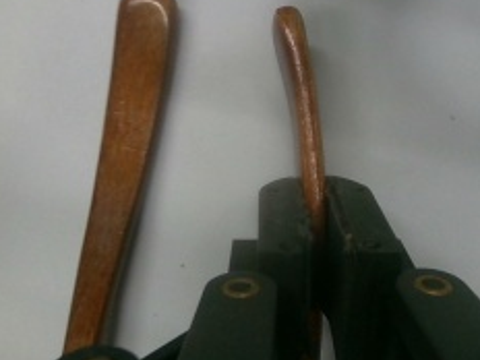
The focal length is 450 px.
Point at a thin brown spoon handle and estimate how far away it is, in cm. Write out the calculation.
Pixel: (147, 7)
Endpoints: (99, 169), (144, 176)
Size in the image = sqrt((144 - 99)^2 + (176 - 169)^2) = 46 px
True size: about 1.2 cm
Depth = focal length * true size / size in the image = 450 * 1.2 / 46 = 11.7 cm
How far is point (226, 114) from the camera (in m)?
0.118
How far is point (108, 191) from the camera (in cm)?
11.5
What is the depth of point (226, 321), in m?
0.061
